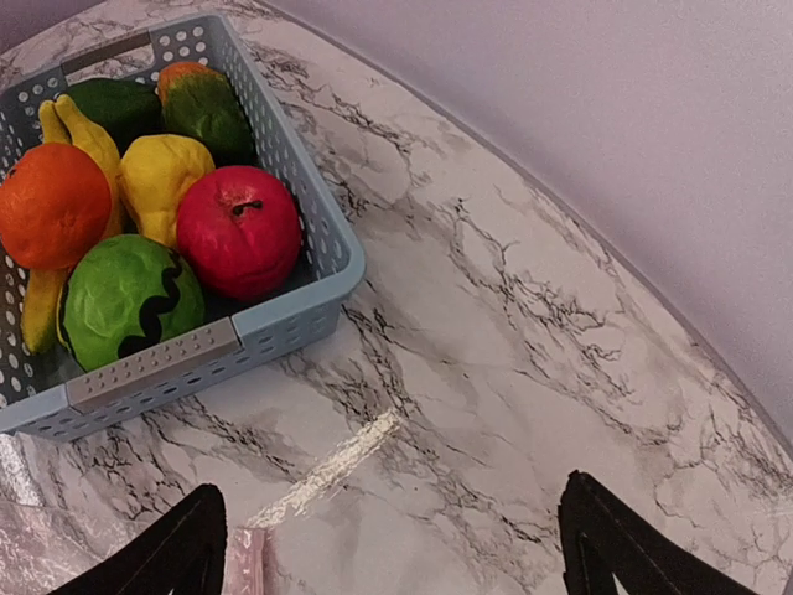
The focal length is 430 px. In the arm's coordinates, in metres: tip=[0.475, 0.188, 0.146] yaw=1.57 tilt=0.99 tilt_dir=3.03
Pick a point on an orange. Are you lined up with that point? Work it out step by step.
Orange: pixel (56, 191)
Where the gripper would land if it went straight down: (350, 515)
Offset right in the picture ~ -0.168 m
Offset up in the picture ~ 0.133 m
Picture right, in the arm's axes = (cos(yaw), sin(yaw)) = (cos(1.57), sin(1.57)) = (0.001, 1.000)
Picture up, in the arm's axes = (-sin(yaw), cos(yaw)) = (-1.000, 0.001)
Move = offset right * picture right + offset up * picture up = -0.168 * (0.001, 1.000) + 0.133 * (-1.000, 0.001) = (-0.133, -0.168) m
Goal = tip + move = (0.475, 0.188) + (-0.133, -0.168) = (0.342, 0.020) m
Distance to move = sqrt((-0.133)**2 + (-0.168)**2) = 0.214 m
Lined up (within 0.02 m)? 0.214 >= 0.02, so no
